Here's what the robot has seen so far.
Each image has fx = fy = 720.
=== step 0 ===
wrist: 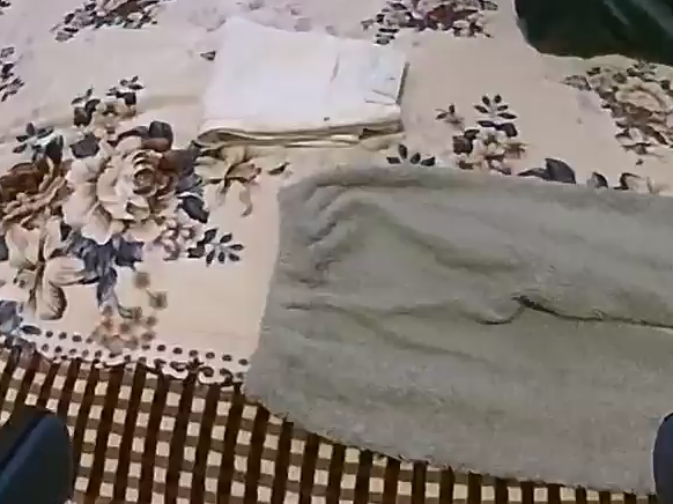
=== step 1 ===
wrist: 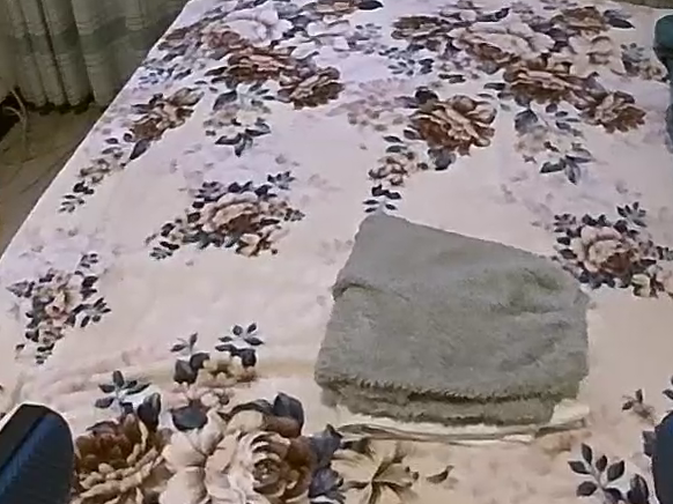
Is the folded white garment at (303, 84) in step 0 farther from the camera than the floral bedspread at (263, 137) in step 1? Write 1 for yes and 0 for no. 0
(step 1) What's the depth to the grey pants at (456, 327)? 67.7 cm
